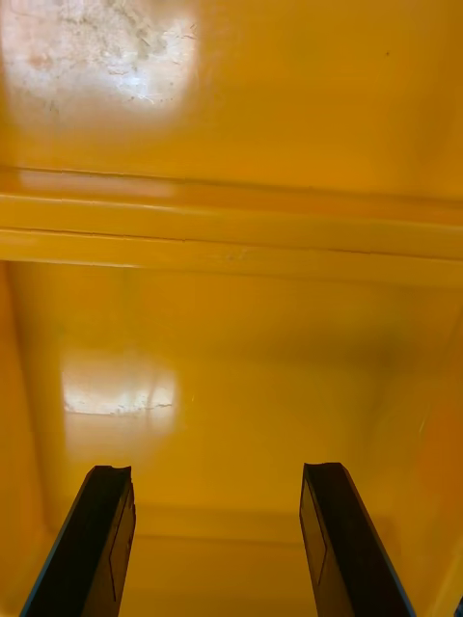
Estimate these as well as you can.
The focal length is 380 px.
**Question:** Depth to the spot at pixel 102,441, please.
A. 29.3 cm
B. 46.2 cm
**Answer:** A

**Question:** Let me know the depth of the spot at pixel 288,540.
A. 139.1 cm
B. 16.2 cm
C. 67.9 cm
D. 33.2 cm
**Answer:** D

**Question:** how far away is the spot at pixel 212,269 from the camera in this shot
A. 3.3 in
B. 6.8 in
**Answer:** B

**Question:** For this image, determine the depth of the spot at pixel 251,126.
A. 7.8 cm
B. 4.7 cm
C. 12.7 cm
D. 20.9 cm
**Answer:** D

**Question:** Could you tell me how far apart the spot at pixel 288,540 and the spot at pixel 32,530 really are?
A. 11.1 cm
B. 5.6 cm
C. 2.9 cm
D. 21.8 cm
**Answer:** D

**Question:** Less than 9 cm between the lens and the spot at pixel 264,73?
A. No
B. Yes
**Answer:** A

